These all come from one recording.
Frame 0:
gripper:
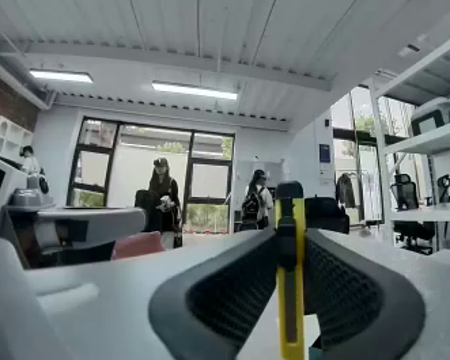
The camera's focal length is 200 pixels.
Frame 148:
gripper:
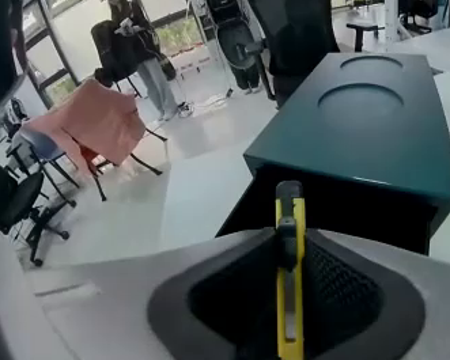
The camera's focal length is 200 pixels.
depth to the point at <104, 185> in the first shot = 4.45 metres
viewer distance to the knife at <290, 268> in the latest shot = 0.10 metres
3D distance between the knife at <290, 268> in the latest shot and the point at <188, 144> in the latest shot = 2.04 metres
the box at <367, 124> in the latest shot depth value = 0.13 metres
